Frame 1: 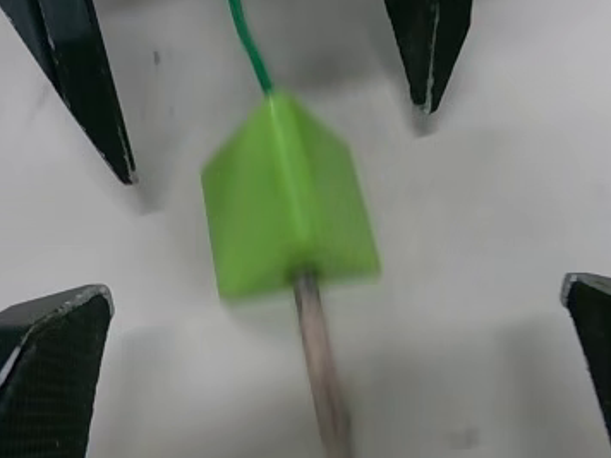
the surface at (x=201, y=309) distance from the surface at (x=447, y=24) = 7.0 cm
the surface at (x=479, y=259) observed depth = 13.6 cm
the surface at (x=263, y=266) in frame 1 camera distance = 11.7 cm
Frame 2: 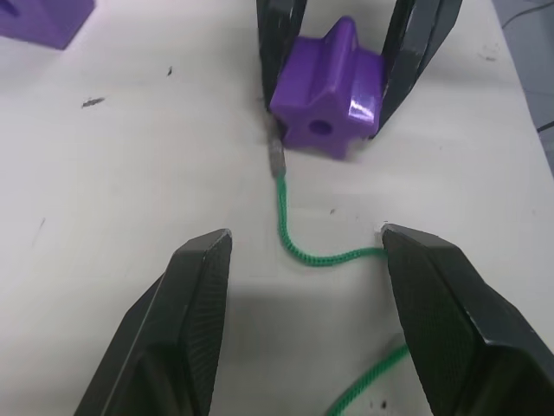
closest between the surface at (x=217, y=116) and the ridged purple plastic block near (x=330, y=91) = The ridged purple plastic block near (x=330, y=91)
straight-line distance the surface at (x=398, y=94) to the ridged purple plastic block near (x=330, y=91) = 2.5 cm
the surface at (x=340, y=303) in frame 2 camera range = 9.7 cm
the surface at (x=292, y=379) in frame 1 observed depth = 12.7 cm
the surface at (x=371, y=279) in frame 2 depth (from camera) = 10.1 cm
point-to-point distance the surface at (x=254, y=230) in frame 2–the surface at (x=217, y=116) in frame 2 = 4.7 cm
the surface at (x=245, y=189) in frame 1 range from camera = 12.3 cm
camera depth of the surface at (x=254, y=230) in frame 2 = 10.6 cm
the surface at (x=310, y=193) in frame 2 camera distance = 11.3 cm
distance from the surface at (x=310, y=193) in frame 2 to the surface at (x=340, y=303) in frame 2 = 3.6 cm
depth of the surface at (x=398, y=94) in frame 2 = 10.4 cm
